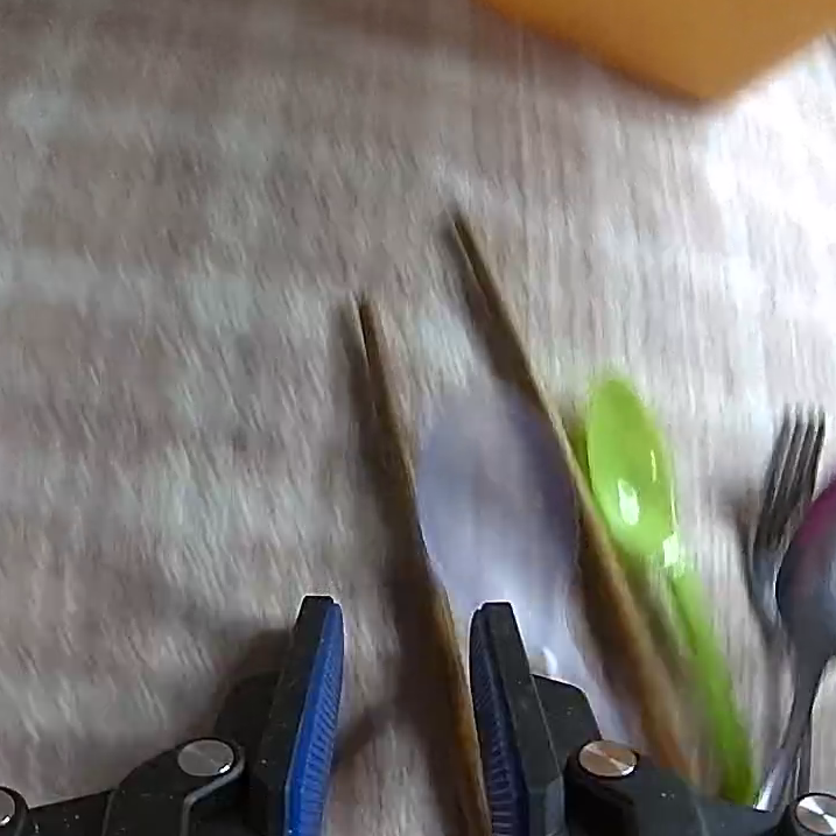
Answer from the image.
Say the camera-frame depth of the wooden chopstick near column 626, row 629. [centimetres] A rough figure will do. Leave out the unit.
15
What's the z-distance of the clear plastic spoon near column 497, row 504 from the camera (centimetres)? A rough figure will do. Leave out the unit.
15
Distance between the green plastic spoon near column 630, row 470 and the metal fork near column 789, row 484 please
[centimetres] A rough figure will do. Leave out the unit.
6
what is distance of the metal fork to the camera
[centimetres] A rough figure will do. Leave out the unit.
17
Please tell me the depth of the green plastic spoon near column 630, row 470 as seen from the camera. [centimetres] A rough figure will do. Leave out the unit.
15
